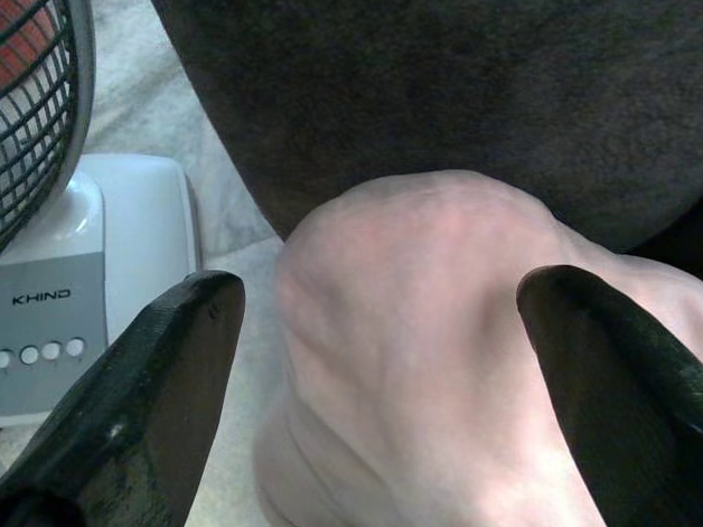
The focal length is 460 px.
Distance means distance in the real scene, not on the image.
Operator: What distance separates the spot at column 514, row 18 from the spot at column 452, row 27?
Robot: 0.5 inches
Operator: What's the range from the camera to the standing fan at column 100, row 297?
(A) 13.6 inches
(B) 23.7 inches
Robot: (A)
Operator: distance camera the spot at column 198, row 407
(A) 3.0 inches
(B) 1.5 inches
Robot: (A)
Operator: Compared with the spot at column 562, row 120, is the spot at column 16, row 423 farther from the camera?
(A) Yes
(B) No
Robot: (A)
Operator: What's the depth to the spot at column 452, row 27?
(A) 5.8 inches
(B) 4.0 inches
Robot: (B)
Operator: The spot at column 691, row 298 further away than the spot at column 514, row 18?
(A) Yes
(B) No
Robot: (A)
Operator: Please give distance of the spot at column 691, row 298 from the standing fan at column 100, row 297.
(A) 22.6 inches
(B) 14.3 inches
Robot: (B)
Operator: What's the depth to the spot at column 230, row 224?
(A) 138.2 inches
(B) 17.5 inches
(C) 34.8 inches
(D) 69.3 inches
Robot: (B)
